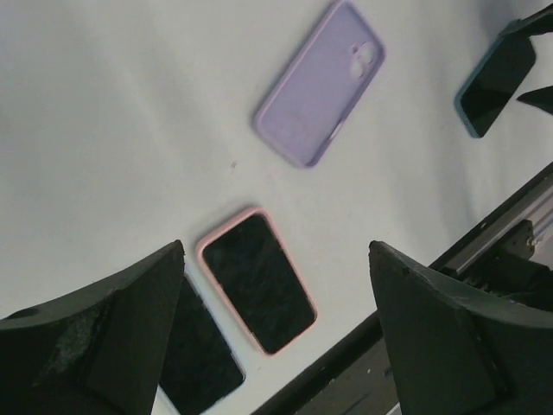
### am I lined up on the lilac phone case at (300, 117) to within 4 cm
Nope.

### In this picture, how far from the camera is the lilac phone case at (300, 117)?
Looks like 31.4 cm.

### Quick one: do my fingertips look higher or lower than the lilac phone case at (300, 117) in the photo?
In the photo, the fingertips appear lower than the lilac phone case at (300, 117).

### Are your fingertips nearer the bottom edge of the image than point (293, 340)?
Nope.

